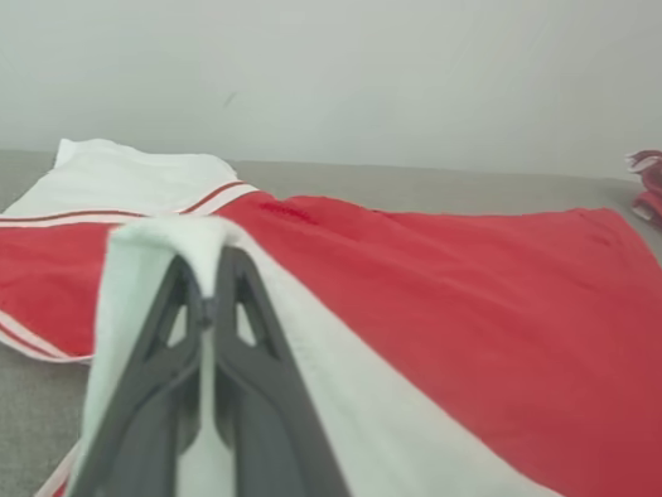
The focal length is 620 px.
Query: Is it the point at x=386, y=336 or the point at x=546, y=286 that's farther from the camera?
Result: The point at x=546, y=286.
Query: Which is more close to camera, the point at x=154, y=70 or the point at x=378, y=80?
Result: The point at x=154, y=70.
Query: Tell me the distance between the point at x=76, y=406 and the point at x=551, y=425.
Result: Around 22.6cm.
